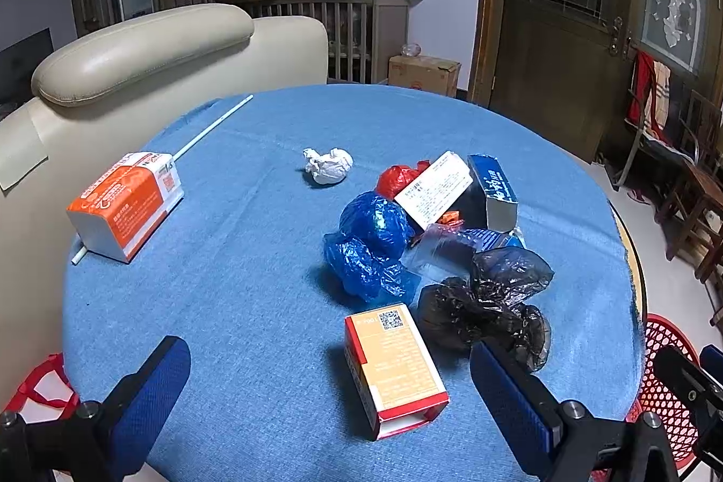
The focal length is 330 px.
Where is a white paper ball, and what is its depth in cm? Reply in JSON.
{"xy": [327, 165], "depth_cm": 40.5}
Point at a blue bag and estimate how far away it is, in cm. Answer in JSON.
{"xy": [369, 242], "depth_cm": 28.3}
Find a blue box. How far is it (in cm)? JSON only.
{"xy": [496, 191], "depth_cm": 32.9}
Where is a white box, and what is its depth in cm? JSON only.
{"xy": [434, 188], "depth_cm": 33.1}
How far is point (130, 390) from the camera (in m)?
0.071
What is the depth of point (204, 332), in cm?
27.2
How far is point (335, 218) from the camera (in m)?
0.382
